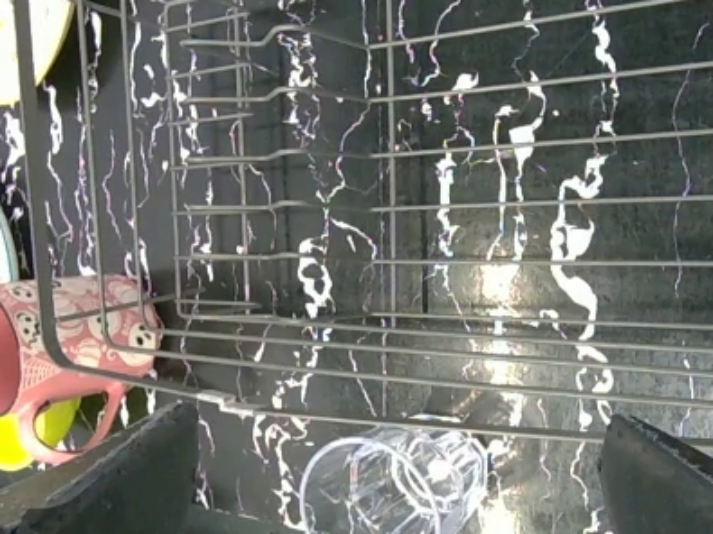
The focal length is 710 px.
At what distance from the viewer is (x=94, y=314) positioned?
0.477 meters

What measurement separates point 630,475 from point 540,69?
29.9cm

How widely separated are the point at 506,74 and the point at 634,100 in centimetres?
7.1

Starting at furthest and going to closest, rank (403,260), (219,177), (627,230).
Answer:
(219,177), (403,260), (627,230)

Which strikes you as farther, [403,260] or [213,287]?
[213,287]

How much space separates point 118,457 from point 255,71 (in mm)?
403

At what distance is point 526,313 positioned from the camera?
39.2 cm

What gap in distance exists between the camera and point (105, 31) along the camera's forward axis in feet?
1.810

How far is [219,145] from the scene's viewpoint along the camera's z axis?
0.501m

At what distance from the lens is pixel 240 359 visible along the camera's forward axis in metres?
0.503

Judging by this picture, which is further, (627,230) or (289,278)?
(289,278)

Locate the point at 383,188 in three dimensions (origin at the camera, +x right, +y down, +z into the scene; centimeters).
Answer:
(1.7, -4.7, 43.5)

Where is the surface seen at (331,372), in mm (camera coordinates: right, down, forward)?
(-16, 68, 449)

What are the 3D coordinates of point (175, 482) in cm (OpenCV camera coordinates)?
(-3.5, 4.1, 13.5)

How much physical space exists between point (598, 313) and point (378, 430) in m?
0.160

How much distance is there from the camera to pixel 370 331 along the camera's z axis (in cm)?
44.5

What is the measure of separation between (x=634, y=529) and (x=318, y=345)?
35.2 centimetres

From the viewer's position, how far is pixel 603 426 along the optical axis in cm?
37.2

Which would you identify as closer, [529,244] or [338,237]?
[529,244]

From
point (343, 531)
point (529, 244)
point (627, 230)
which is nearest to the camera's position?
point (627, 230)

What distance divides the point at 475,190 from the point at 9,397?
0.326m

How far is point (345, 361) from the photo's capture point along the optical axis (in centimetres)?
45.7

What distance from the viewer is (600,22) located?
1.192 ft
